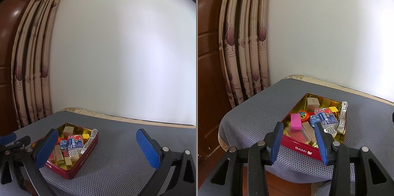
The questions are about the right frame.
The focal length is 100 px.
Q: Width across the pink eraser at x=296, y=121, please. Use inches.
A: 1.2 in
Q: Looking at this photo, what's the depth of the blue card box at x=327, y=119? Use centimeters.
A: 31.0 cm
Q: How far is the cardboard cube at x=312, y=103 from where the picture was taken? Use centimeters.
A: 36.7 cm
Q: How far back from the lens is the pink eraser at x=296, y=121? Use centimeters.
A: 28.4 cm
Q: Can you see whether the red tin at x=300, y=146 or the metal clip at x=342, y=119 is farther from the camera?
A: The metal clip
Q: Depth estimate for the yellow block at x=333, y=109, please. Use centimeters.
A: 36.4 cm
